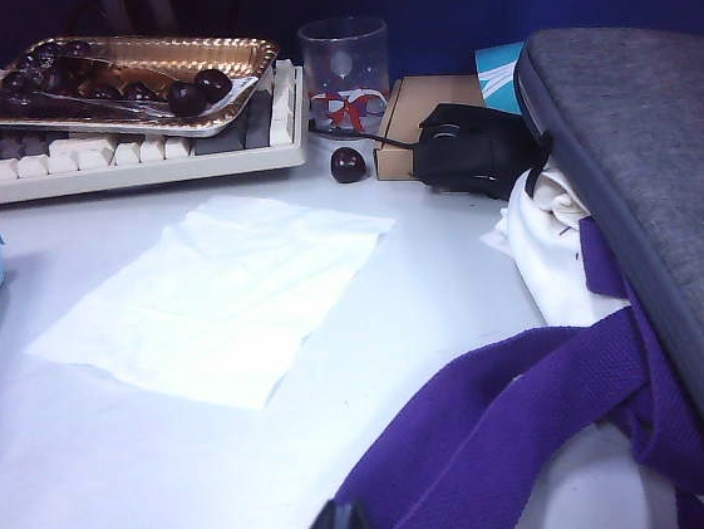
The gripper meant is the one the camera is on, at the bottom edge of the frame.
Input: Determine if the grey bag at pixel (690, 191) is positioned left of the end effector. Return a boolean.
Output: false
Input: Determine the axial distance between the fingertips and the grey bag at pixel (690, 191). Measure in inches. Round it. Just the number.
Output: 7
